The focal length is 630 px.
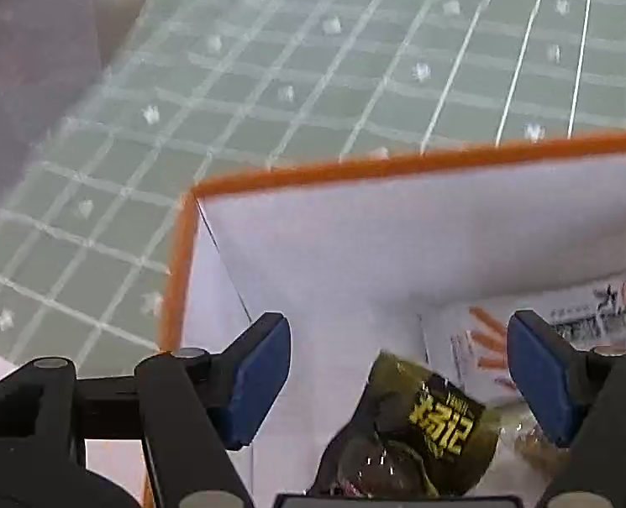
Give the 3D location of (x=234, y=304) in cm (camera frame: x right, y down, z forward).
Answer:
(-3.8, 2.4, 30.1)

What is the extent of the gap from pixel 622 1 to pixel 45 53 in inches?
52.36

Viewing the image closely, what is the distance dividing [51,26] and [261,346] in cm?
161.5

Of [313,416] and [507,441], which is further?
[313,416]

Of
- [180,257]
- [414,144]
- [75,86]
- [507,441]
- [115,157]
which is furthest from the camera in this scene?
[75,86]

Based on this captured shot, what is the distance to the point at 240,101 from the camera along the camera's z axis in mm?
463

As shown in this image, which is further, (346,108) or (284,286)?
(346,108)

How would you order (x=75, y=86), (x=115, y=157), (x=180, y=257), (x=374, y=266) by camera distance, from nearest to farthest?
(x=180, y=257) < (x=374, y=266) < (x=115, y=157) < (x=75, y=86)

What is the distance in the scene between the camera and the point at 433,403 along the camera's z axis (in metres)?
0.24

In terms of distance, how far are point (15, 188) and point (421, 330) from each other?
324mm

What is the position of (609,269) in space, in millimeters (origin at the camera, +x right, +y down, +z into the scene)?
(152, 11, 300)

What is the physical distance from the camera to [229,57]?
502mm

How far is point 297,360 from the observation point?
1.052 feet

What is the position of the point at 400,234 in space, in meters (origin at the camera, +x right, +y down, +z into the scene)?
(0.038, -0.008, 0.275)

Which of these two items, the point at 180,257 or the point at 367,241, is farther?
the point at 367,241

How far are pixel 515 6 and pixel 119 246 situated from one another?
379 mm

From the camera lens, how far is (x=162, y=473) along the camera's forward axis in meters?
0.07

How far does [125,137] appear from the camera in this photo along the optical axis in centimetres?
45.9

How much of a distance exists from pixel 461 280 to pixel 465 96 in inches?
7.06

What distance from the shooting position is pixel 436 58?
0.46 metres

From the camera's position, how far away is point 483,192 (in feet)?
0.83

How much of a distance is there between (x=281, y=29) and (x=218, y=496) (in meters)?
0.50

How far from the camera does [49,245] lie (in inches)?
15.85
